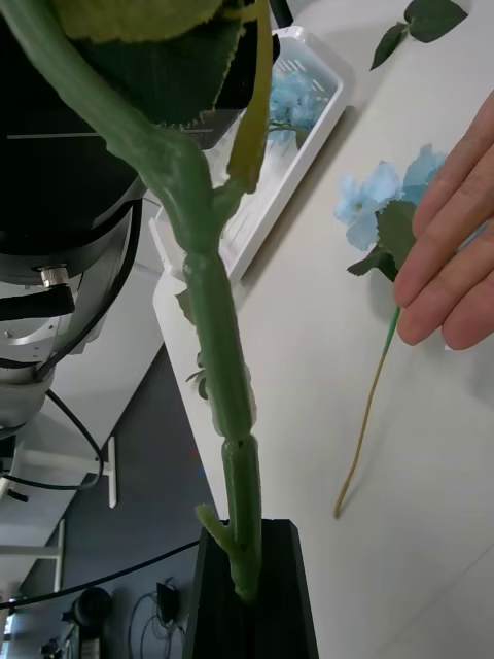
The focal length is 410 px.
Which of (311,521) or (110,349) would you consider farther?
(110,349)

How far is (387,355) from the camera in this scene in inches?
14.93

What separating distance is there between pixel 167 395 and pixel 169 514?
2.530 ft

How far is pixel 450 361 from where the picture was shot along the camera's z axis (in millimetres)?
326

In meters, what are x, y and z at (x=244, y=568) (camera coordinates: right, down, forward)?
(0.001, 0.048, 0.081)

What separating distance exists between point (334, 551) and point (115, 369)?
278.5 cm

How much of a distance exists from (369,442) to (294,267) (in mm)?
270

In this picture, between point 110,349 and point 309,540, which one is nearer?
point 309,540

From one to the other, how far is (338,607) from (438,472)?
0.147 meters

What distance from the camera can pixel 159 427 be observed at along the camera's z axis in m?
2.648

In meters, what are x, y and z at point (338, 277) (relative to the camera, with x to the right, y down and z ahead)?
(0.113, -0.062, 0.473)

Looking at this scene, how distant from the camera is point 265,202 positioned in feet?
2.200

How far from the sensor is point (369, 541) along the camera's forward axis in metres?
0.333

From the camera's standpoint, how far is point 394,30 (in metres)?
0.523

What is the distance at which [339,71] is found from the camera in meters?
0.523

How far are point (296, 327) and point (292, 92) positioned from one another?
33.7 cm

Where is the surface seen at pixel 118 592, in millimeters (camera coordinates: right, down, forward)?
(-715, 1524, 2330)

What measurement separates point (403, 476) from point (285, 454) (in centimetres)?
15.0

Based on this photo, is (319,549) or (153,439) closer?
(319,549)

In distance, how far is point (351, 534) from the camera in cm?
34.9

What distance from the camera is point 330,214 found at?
0.524 m

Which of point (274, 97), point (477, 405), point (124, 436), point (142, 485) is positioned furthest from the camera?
point (124, 436)

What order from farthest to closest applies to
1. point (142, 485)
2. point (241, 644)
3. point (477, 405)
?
1. point (142, 485)
2. point (477, 405)
3. point (241, 644)
